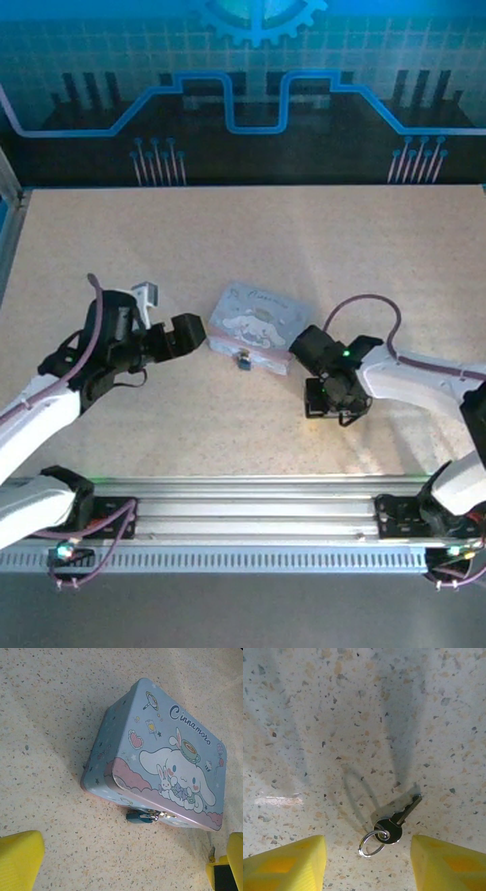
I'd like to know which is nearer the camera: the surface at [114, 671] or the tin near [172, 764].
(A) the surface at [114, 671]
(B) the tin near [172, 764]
(B) the tin near [172, 764]
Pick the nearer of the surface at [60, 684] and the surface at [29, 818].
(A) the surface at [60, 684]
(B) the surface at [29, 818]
(B) the surface at [29, 818]
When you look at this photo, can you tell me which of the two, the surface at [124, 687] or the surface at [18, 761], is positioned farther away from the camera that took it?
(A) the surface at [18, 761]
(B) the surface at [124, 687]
(B) the surface at [124, 687]
